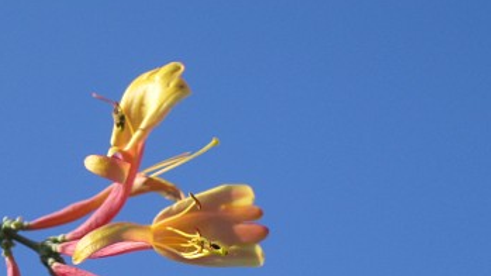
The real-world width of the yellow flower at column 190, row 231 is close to 1.4 centimetres.
